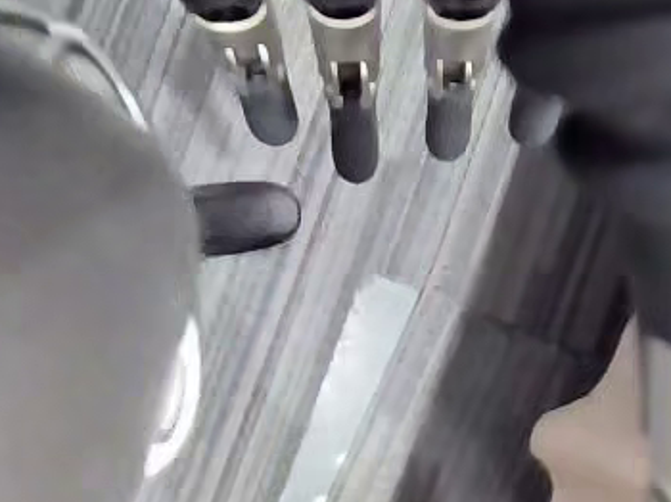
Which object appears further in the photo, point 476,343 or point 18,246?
point 476,343

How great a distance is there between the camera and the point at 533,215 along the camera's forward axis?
0.636 m

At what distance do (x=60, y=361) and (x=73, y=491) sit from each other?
2.5cm

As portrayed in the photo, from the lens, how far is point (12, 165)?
10.8 cm

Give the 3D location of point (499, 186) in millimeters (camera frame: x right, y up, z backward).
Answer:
(186, 72, -632)

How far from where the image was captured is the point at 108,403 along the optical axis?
117 millimetres

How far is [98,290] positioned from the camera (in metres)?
0.116

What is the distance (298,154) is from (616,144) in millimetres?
563

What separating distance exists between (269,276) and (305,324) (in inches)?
2.55

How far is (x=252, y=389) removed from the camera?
628 millimetres

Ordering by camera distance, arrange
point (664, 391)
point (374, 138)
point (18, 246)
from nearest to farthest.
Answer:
1. point (664, 391)
2. point (18, 246)
3. point (374, 138)

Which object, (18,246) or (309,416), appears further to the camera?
(309,416)

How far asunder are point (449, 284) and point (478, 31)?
0.522 m

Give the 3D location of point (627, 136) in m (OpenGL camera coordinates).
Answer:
(0.031, 0.012, -0.057)

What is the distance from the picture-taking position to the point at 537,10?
0.059 meters

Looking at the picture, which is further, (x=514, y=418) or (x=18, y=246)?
(x=514, y=418)

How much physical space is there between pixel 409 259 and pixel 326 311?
0.349 feet

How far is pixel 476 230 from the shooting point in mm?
634

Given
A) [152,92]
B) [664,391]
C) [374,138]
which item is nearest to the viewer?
[664,391]

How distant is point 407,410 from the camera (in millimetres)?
642

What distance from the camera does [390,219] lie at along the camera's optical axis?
2.056ft

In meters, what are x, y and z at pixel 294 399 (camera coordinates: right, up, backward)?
(-0.042, -0.161, -0.633)

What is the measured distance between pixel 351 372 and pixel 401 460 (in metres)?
0.119
